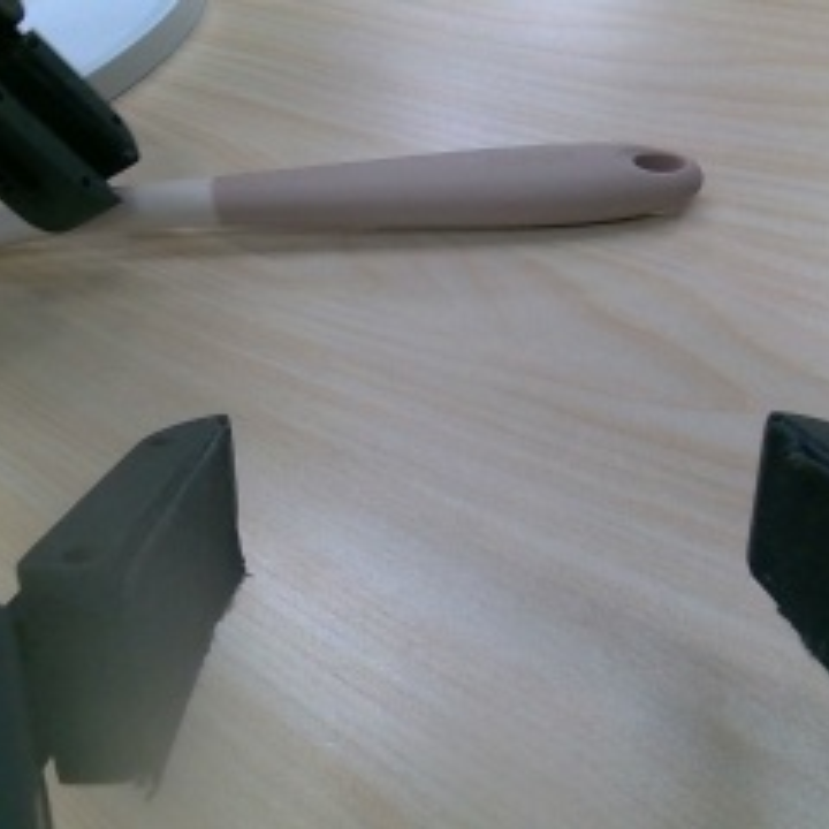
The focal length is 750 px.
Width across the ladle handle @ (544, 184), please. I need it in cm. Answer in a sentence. Width-wise, the ladle handle @ (544, 184) comes in at 2.0 cm.
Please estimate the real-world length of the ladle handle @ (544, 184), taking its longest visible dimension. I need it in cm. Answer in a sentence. Tip to tip, the ladle handle @ (544, 184) measures about 13.1 cm.
